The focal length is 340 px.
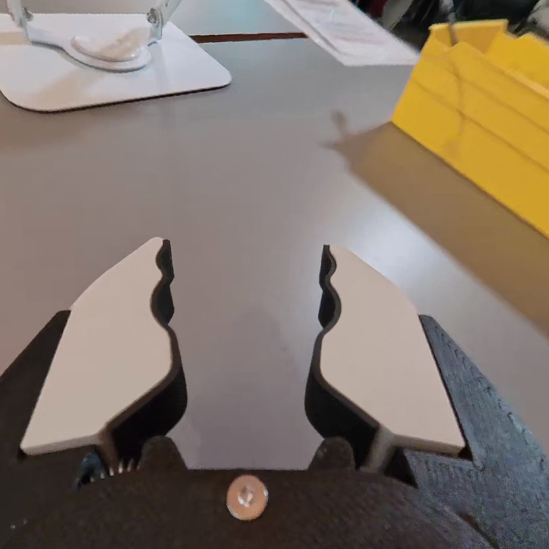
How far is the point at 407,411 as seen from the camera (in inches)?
2.69

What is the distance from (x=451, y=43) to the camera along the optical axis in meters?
0.39

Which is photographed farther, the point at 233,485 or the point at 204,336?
the point at 204,336

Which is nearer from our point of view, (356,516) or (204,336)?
(356,516)

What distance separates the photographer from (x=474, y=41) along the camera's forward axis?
43.9 centimetres

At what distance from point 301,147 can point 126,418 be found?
0.32 m

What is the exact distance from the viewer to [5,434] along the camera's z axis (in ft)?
0.20

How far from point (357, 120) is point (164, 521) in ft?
1.45

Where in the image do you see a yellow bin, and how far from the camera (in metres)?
(531, 141), 0.340 metres

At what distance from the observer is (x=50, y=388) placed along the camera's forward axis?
2.67 inches

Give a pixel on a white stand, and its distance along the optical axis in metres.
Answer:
[93, 71], 0.308 metres

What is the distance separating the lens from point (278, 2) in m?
0.59

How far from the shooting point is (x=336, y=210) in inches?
11.84

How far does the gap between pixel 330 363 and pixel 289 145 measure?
0.990 ft

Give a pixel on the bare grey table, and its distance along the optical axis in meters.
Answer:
(110, 176), 0.245 meters

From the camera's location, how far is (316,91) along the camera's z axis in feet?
1.40

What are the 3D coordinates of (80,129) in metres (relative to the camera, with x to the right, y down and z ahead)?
(-0.158, -0.118, 0.264)

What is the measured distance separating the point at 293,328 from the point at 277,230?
84 millimetres

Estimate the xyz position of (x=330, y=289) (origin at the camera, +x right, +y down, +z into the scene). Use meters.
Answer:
(0.016, 0.004, 0.101)
